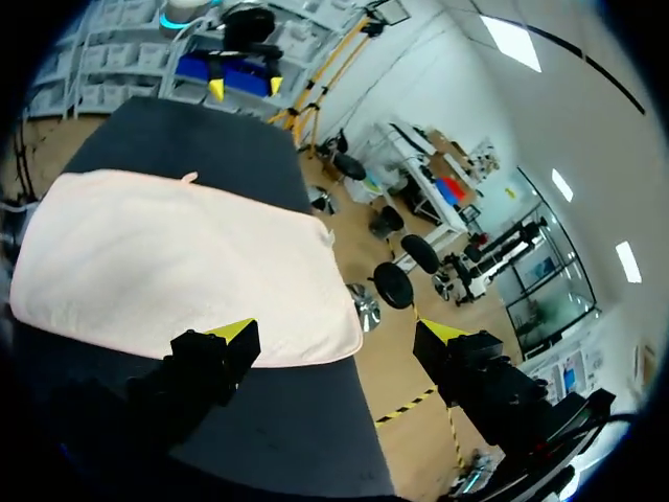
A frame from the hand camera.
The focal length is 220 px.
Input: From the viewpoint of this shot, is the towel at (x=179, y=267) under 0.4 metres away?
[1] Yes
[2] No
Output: 1
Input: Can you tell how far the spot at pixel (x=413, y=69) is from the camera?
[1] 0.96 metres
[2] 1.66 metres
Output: 2
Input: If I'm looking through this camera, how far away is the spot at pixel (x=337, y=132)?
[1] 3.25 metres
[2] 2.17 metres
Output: 2
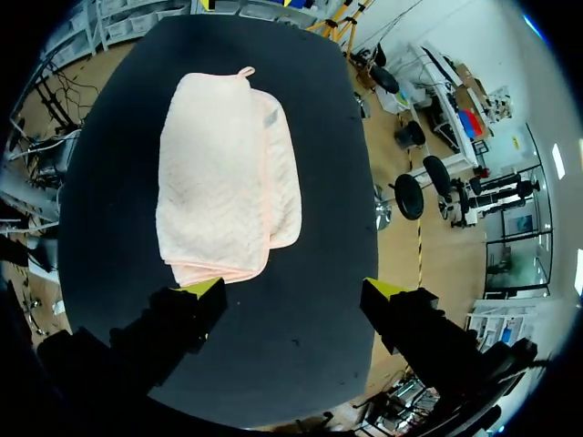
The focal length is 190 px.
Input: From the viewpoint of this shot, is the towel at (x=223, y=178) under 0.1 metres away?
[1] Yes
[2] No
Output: 2
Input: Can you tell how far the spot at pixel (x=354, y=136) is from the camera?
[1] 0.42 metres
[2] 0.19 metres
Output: 1
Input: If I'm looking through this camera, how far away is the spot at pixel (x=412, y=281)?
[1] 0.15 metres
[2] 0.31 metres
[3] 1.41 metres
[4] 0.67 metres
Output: 3
